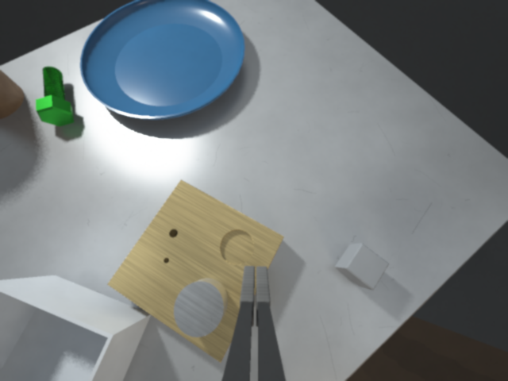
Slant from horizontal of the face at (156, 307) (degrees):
0
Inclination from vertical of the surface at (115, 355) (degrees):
0
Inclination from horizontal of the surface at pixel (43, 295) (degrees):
90
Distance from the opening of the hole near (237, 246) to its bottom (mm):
5
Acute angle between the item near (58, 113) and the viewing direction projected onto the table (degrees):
18
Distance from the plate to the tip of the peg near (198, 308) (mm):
26
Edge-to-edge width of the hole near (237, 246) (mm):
33
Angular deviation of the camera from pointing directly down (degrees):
18
